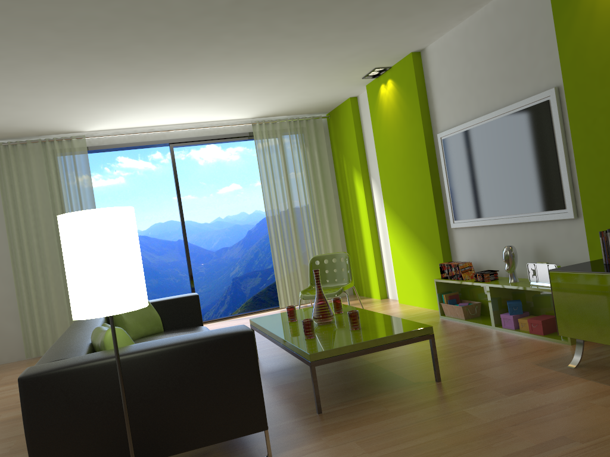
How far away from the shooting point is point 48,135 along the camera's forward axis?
6396mm

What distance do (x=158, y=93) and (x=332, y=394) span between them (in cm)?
359

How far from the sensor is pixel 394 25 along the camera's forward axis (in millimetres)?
4463

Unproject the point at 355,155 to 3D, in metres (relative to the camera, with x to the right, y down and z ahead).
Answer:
(0.66, -0.95, 6.87)

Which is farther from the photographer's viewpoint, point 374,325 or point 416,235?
point 416,235

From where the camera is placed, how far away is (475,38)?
4.49 m

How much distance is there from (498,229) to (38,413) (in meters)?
3.73

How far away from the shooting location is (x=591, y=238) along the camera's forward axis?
351 centimetres

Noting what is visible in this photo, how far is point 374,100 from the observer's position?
6.15m

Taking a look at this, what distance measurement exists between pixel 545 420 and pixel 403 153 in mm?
3661

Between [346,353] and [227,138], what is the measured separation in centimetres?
476

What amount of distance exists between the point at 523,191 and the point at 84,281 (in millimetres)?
3403

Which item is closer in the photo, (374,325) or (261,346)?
(374,325)

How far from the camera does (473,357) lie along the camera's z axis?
363 cm

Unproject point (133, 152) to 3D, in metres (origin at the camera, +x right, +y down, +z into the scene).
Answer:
(-4.13, -1.83, 12.73)

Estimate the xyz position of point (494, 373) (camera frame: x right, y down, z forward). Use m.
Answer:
(1.16, 0.89, 3.25)

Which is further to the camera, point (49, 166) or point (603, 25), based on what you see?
point (49, 166)

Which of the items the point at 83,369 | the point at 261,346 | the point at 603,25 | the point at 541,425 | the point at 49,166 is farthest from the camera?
the point at 49,166

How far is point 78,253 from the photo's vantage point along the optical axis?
1928 millimetres

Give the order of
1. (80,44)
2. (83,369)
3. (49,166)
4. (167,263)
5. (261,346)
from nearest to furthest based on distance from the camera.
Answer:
1. (83,369)
2. (80,44)
3. (261,346)
4. (49,166)
5. (167,263)

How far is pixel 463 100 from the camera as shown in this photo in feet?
15.6

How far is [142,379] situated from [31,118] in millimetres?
4329

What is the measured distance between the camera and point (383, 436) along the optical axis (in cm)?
256
